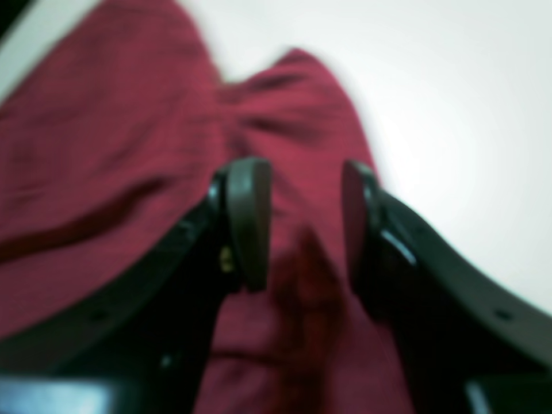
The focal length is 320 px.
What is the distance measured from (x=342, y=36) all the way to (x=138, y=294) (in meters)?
0.167

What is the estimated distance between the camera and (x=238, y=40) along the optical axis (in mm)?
210

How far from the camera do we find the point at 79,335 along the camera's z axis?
5.3 cm

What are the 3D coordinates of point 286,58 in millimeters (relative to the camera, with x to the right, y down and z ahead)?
(7, -86, 183)

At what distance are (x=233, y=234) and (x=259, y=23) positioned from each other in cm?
17.5

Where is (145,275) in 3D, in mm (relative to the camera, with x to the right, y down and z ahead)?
(-27, 14, 69)

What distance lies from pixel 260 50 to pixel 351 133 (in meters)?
0.093

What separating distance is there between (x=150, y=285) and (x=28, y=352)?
2.1cm

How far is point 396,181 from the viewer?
0.419 ft

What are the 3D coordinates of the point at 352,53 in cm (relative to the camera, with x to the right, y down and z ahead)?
(4.1, -8.1, 16.3)

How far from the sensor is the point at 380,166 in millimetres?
134

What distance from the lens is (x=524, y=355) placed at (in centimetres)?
4.2

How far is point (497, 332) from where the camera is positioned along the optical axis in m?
0.046

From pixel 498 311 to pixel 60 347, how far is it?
71 millimetres

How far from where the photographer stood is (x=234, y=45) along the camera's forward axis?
0.688 feet

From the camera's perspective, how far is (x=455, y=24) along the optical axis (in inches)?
5.55

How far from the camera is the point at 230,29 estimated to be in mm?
218

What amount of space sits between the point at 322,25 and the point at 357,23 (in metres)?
0.022
